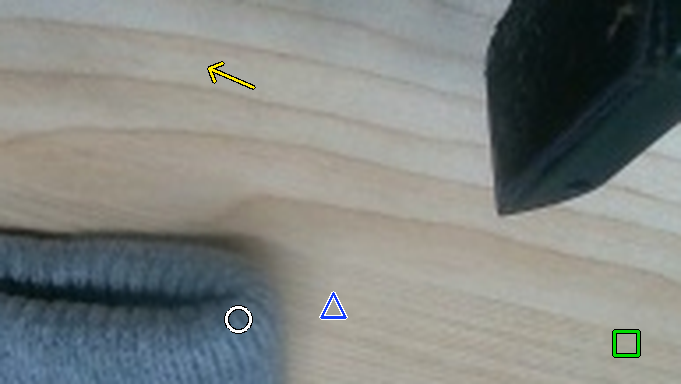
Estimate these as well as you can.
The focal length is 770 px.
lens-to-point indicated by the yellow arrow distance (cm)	14.1
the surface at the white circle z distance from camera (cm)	14.8
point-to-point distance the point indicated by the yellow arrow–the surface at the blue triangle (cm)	7.0
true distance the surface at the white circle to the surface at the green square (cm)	9.8
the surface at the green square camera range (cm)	19.0
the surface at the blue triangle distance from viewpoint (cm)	18.4
